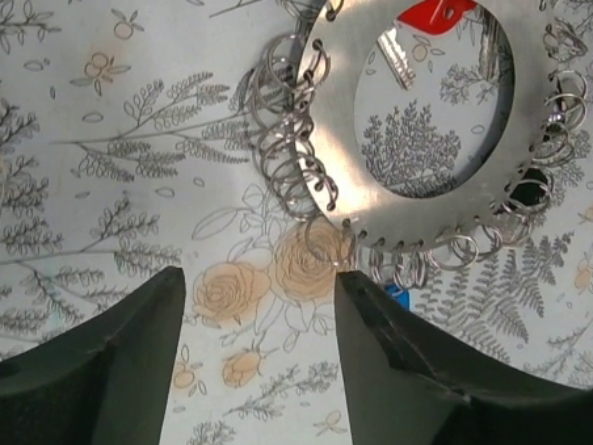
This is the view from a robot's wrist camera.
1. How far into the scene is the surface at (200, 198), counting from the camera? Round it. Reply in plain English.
The camera is separated from the surface at (200, 198) by 19 centimeters.
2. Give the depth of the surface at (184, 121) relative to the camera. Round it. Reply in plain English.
The z-distance from the camera to the surface at (184, 121) is 18 centimeters.
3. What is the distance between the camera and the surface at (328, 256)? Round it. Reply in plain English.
The range from the camera to the surface at (328, 256) is 23 centimeters.
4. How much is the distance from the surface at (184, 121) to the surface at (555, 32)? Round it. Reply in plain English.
The Euclidean distance from the surface at (184, 121) to the surface at (555, 32) measures 18 centimeters.
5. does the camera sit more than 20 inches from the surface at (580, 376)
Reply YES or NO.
NO.
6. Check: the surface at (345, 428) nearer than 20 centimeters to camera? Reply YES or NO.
NO.
